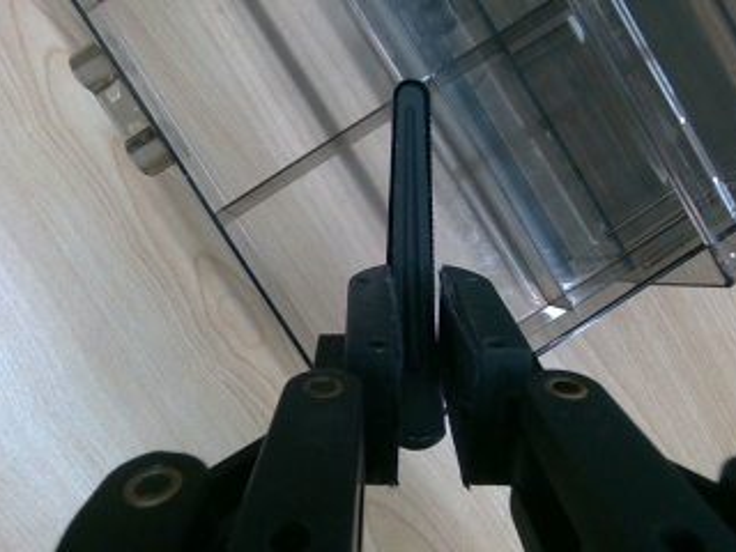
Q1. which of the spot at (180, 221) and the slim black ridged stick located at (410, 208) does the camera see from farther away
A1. the spot at (180, 221)

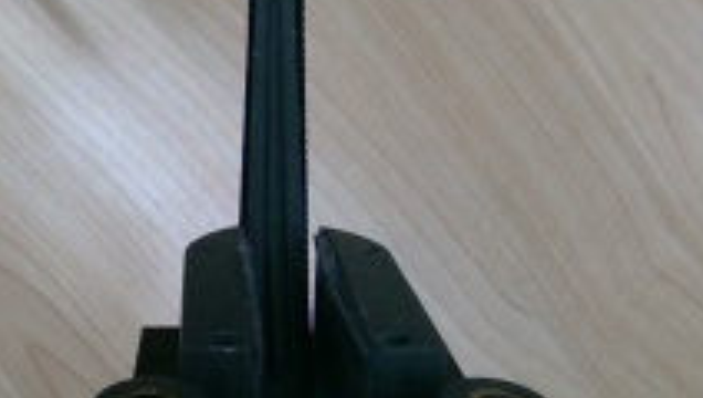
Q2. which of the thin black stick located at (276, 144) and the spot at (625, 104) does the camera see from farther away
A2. the spot at (625, 104)

